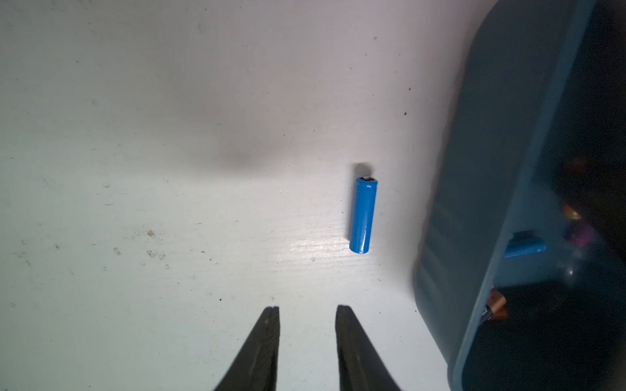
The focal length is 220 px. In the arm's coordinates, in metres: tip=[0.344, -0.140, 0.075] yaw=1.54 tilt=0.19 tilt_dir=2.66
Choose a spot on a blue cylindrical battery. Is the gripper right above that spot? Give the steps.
Blue cylindrical battery: at (363, 215)
Spot straight below the gripper: (303, 239)
Error right in the picture ~ 0.038 m
Error up in the picture ~ 0.021 m
Picture right, in the arm's axes = (cos(yaw), sin(yaw)) = (cos(1.54), sin(1.54)) = (0.031, 1.000)
Picture up, in the arm's axes = (-sin(yaw), cos(yaw)) = (-1.000, 0.031)
Move = error right * picture right + error up * picture up = 0.038 * (0.031, 1.000) + 0.021 * (-1.000, 0.031) = (-0.020, 0.039) m
New position = tip + move = (0.344, -0.140) + (-0.020, 0.039) = (0.324, -0.101) m
Distance to move = sqrt((-0.020)**2 + 0.039**2) = 0.044 m
Lined up (within 0.02 m)? 0.044 >= 0.02, so no
